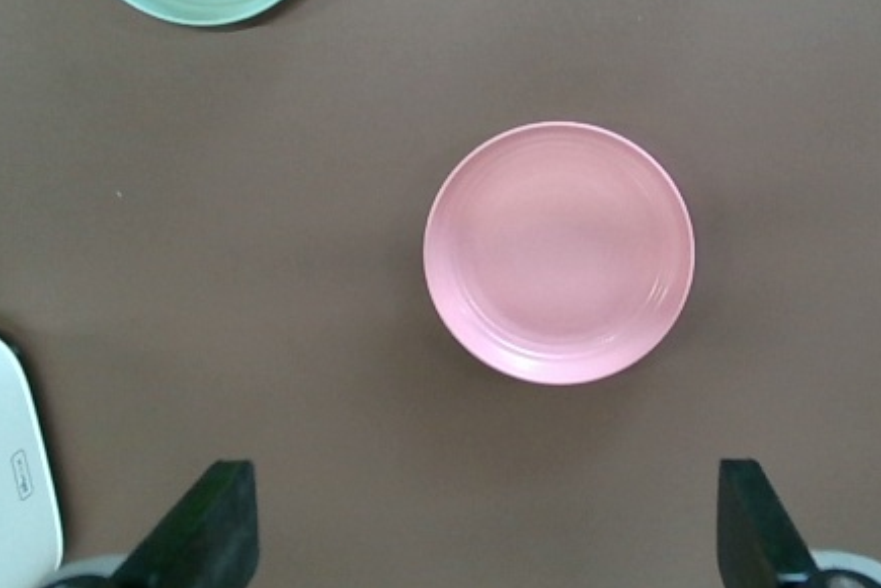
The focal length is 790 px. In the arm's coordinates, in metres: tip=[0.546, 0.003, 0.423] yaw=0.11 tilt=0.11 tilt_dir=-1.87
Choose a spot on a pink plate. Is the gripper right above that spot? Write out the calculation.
Pink plate: at (557, 234)
Where the gripper would land: (550, 156)
Gap right in the picture ≈ 0.004 m
Gap up in the picture ≈ -0.060 m
Picture right, in the arm's axes = (cos(yaw), sin(yaw)) = (cos(0.11), sin(0.11)) = (0.994, 0.110)
Picture up, in the arm's axes = (-sin(yaw), cos(yaw)) = (-0.110, 0.994)
Move = gap right * picture right + gap up * picture up = 0.004 * (0.994, 0.110) + (-0.060) * (-0.110, 0.994) = (0.011, -0.059) m
Target = tip + move = (0.546, 0.003) + (0.011, -0.059) = (0.557, -0.056) m
Distance to move = sqrt(0.011^2 + (-0.059)^2) = 0.060 m
Lined up (within 0.02 m)? 0.060 >= 0.02, so no
